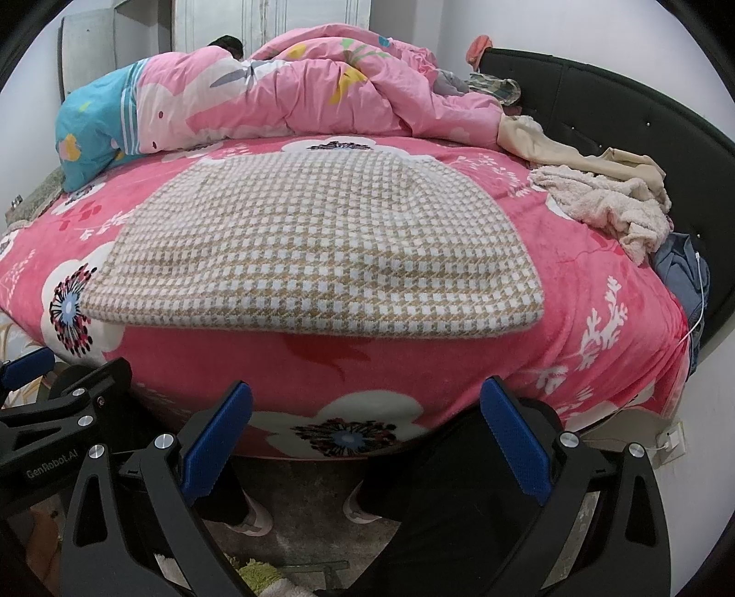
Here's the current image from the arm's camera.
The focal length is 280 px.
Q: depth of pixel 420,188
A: Pixel 420,188 sits about 301 millimeters away.
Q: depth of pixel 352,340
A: Pixel 352,340 sits about 236 millimeters away.
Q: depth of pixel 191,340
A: Pixel 191,340 sits about 229 millimeters away.
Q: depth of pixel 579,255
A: Pixel 579,255 sits about 308 millimeters away.
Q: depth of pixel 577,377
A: Pixel 577,377 sits about 249 millimeters away.
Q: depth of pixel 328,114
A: Pixel 328,114 sits about 547 millimeters away.
